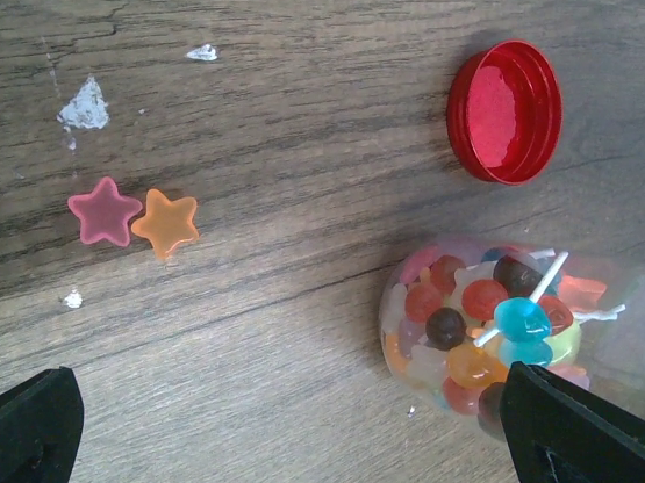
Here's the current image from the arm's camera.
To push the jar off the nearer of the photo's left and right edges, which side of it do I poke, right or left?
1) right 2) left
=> 2
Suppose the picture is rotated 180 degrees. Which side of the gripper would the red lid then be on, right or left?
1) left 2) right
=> 1
